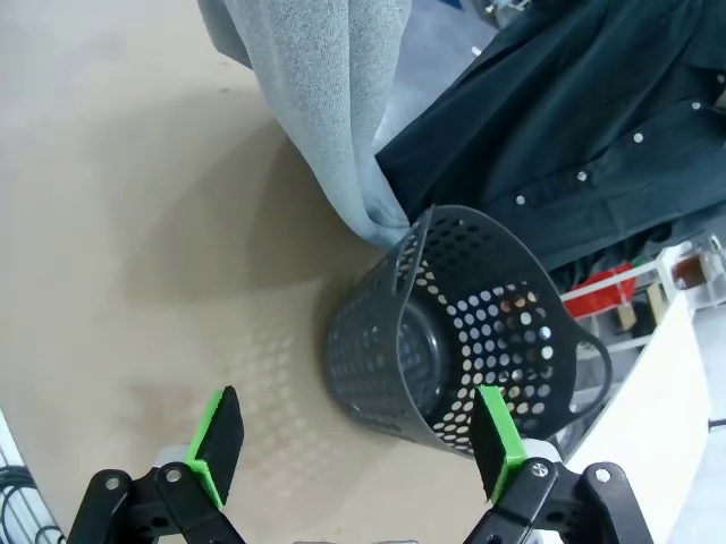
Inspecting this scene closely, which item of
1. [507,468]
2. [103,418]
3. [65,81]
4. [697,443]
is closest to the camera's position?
[507,468]

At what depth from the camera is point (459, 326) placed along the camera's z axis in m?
0.533

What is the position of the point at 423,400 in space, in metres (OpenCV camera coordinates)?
(0.078, 0.155, 0.523)

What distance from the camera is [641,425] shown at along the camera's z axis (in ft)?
2.641

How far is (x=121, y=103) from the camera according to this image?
44.2 cm

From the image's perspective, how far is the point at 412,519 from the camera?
0.473m

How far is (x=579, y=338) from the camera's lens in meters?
0.391

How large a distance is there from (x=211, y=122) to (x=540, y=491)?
0.553 meters

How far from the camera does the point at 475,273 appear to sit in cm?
47.4

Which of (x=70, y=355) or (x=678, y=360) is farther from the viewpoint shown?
(x=678, y=360)

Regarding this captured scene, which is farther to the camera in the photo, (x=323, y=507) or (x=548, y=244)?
(x=548, y=244)

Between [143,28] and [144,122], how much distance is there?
198 millimetres

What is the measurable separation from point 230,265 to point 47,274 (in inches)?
8.58

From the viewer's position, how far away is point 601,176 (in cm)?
43.2

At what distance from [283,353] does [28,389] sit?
294mm

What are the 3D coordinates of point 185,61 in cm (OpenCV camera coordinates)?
(-26.3, -32.5, 50.6)

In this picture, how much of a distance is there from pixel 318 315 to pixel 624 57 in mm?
480

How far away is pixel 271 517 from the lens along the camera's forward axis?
396 mm

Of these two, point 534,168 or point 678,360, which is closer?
point 534,168

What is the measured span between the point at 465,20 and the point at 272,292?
3.211 m

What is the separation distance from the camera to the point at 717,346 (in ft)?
6.193

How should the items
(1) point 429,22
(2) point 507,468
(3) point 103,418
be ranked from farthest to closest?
1. (1) point 429,22
2. (3) point 103,418
3. (2) point 507,468

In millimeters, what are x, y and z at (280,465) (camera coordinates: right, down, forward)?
(-92, 203, 420)
